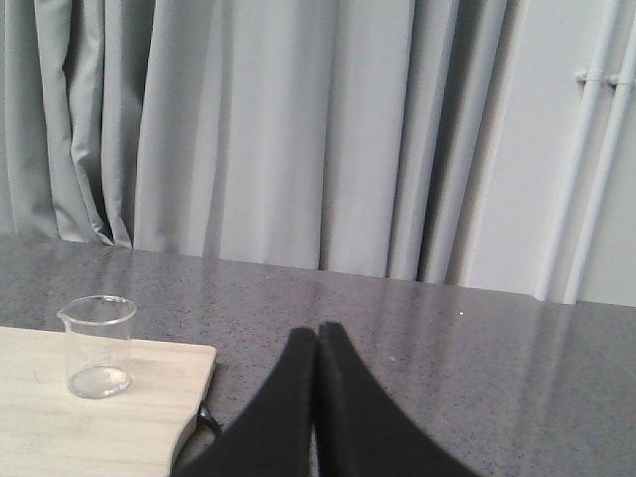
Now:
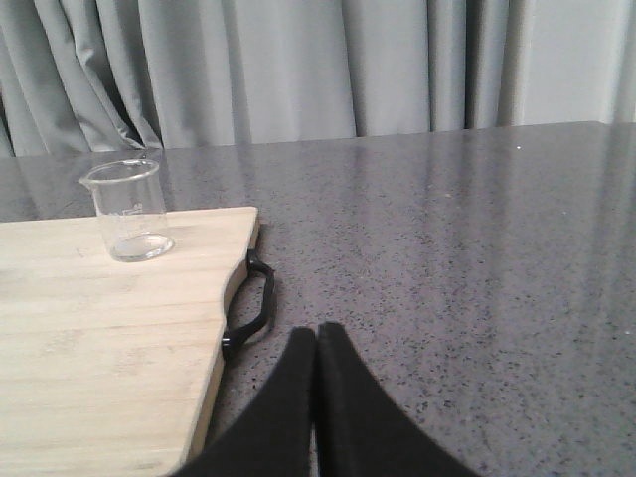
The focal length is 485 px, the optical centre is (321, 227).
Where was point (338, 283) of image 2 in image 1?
hidden
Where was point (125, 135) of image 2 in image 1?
[98, 230]
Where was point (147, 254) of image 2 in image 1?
[104, 392]
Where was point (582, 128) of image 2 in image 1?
[518, 302]
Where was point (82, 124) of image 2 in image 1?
[58, 211]
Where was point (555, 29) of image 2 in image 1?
[503, 211]
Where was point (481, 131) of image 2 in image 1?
[431, 287]
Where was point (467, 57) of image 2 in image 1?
[426, 219]
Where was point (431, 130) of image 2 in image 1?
[387, 276]
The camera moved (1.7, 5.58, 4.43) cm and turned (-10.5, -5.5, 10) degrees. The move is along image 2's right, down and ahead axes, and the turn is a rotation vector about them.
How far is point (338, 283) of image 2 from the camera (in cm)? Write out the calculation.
In image 1: hidden, so can't triangulate
Estimated depth: about 32.9 cm
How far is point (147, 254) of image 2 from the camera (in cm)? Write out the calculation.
In image 1: (104, 392)
Lens distortion: small
Without the rotation = (104, 392) rotated by (10.5, 5.5, -10) degrees = (188, 322)
Shift in y = 322 - 254 = 68 px
Pixels from centre = 322 - 227 = 95 px
Depth = (focal length * move down - pixels from centre * move ahead) / shift = (485 * 5.58 - 95 * 4.43) / 68 = (2706.3 - 420.85) / 68 = 2285.45 / 68 = 33.6 cm
